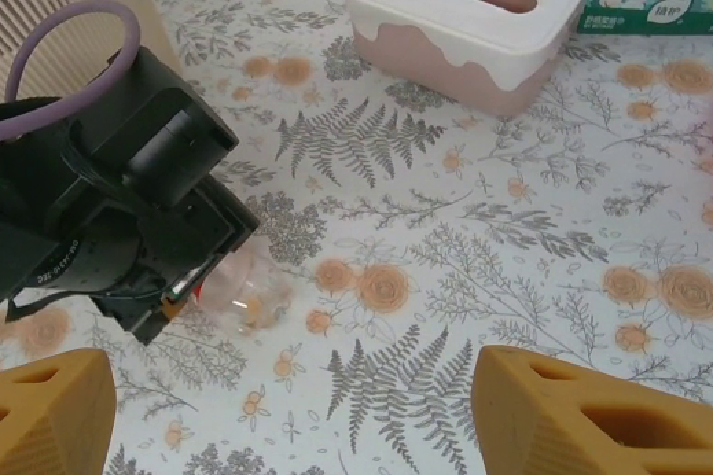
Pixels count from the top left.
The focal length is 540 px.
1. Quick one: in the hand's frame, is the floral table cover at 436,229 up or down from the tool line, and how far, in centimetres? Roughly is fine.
16 centimetres down
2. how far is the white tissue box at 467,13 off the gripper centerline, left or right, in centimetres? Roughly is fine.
15 centimetres right
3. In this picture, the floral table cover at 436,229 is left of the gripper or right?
right
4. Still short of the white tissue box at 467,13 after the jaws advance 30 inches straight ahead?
no
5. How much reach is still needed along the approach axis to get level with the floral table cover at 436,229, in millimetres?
310 millimetres
